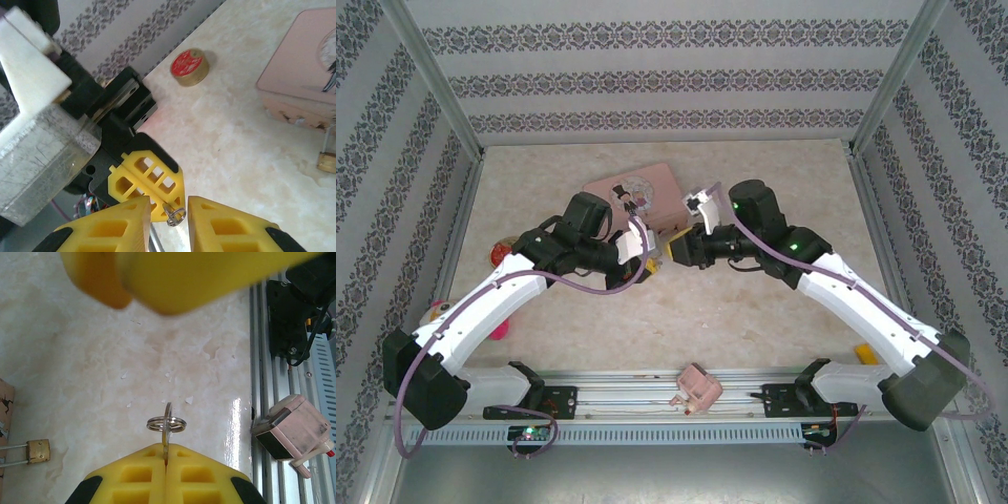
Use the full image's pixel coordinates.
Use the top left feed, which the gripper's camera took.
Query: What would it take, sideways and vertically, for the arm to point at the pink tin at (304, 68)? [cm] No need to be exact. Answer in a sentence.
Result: 20 centimeters right and 2 centimeters up should do it.
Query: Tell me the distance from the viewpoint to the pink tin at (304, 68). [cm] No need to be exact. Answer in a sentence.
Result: I'd estimate 30 centimeters.
